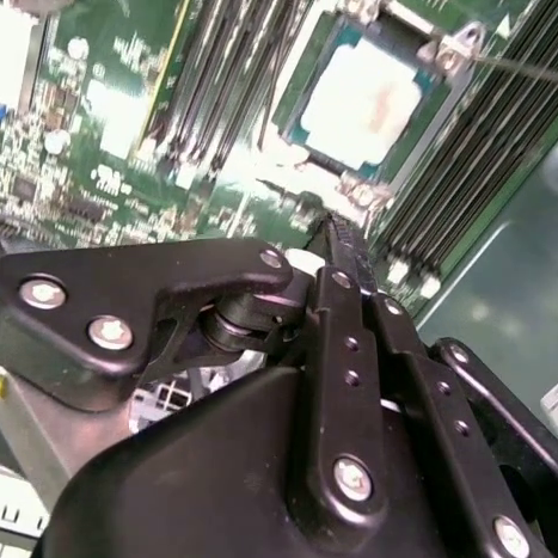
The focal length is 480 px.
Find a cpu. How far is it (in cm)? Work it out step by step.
Position in the image: (361, 97)
Opposite edges: (331, 157), (389, 55)
Apparent size = sqrt((389 - 331)**2 + (157 - 55)**2) = 117 px
Physical size ~ 5.0 cm
Distance = focal length * physical size / apparent size = 480 * 5.0 / 117 = 20.5 cm
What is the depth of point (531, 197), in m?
0.229
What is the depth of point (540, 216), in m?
0.217
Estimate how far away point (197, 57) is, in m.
0.204
